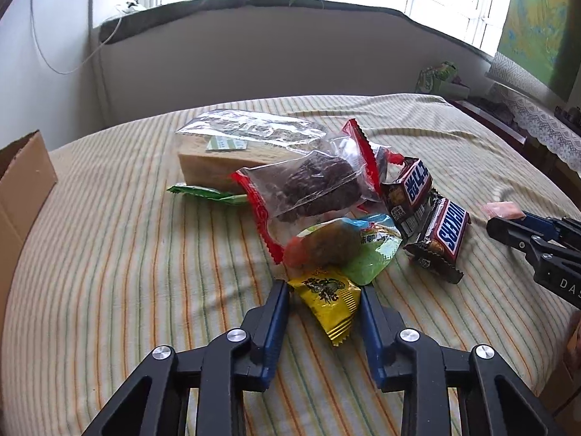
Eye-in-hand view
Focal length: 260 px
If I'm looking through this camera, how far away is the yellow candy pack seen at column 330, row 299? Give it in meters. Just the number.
0.106
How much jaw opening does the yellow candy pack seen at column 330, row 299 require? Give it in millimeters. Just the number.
23
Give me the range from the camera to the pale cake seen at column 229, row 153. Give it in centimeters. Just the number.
15.8
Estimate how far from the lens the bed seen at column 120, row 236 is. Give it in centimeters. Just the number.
13.0
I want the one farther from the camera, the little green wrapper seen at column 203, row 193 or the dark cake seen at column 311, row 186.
little green wrapper
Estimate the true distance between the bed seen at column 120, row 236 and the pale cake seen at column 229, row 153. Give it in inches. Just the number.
3.7
